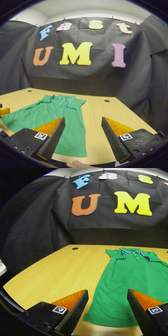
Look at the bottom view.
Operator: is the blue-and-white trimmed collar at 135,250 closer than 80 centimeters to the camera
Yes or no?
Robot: Yes
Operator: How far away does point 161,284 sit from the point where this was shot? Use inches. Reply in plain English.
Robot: From where the picture was taken, point 161,284 is about 4.8 inches away.
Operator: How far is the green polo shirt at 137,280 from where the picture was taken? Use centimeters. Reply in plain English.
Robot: The distance between the lens and the green polo shirt at 137,280 is 18.6 centimeters.
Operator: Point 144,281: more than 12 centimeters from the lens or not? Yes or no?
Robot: Yes
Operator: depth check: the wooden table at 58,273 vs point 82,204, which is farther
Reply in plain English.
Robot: Given the wooden table at 58,273 and point 82,204, the farther one from the lens is point 82,204.
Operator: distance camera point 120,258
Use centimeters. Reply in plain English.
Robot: Point 120,258 has a depth from the camera of 34.7 centimeters.
